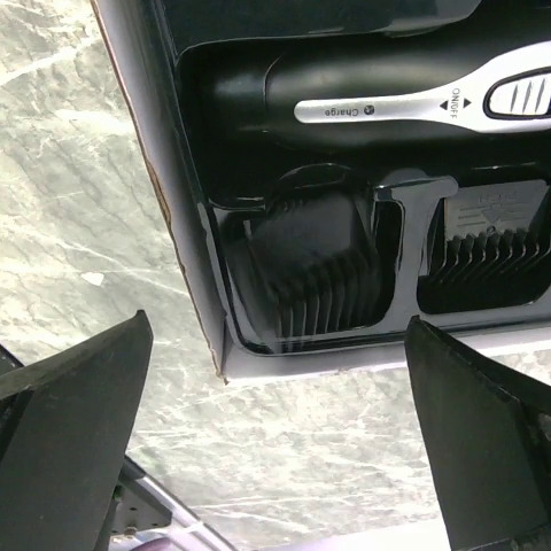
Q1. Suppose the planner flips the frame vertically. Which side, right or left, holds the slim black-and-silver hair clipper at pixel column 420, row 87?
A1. right

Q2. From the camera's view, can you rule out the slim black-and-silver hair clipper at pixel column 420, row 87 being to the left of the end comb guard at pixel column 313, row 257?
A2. yes

